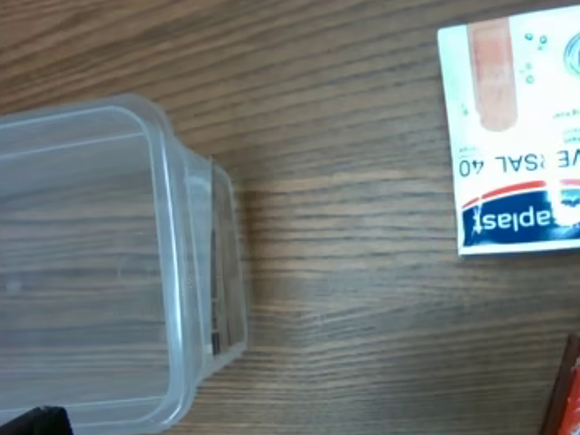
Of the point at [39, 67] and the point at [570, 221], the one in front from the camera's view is the point at [570, 221].
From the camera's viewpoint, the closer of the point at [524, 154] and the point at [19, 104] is the point at [524, 154].
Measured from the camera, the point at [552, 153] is 23.1 centimetres away.
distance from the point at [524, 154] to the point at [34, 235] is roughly 28.7 centimetres
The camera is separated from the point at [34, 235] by 34.5 centimetres.
